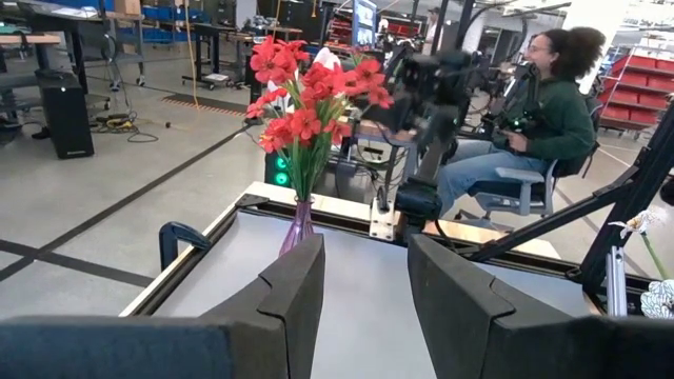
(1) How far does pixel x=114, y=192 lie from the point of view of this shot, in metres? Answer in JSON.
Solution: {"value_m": 2.39}
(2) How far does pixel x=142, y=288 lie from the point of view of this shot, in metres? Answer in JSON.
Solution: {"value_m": 1.62}
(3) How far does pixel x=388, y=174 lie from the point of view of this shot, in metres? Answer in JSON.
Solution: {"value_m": 2.78}
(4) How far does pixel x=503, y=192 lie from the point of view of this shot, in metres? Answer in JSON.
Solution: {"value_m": 2.00}
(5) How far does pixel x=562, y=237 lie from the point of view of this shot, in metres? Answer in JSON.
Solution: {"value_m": 2.68}
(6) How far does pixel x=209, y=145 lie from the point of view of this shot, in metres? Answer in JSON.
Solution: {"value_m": 3.40}
